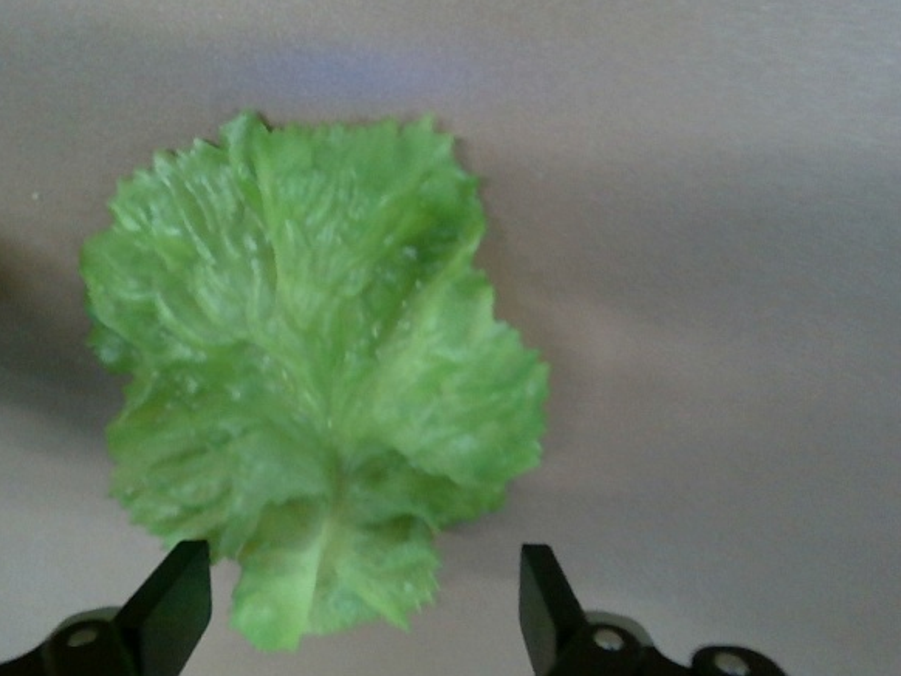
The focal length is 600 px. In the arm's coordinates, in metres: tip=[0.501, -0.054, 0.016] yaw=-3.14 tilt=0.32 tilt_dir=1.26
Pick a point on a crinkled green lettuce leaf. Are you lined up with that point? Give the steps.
Crinkled green lettuce leaf: at (335, 404)
Where the gripper would land: (372, 549)
Error right in the picture ≈ -0.007 m
Error up in the picture ≈ 0.049 m
Picture right, in the arm's axes = (cos(yaw), sin(yaw)) = (cos(-3.14), sin(-3.14)) = (-1.000, -0.002)
Picture up, in the arm's axes = (-sin(yaw), cos(yaw)) = (0.002, -1.000)
Move = error right * picture right + error up * picture up = -0.007 * (-1.000, -0.002) + 0.049 * (0.002, -1.000) = (0.007, -0.049) m
Goal = tip + move = (0.501, -0.054) + (0.007, -0.049) = (0.508, -0.103) m
Distance to move = sqrt(0.007^2 + (-0.049)^2) = 0.049 m
Lined up (within 0.02 m)? 0.049 >= 0.02, so no
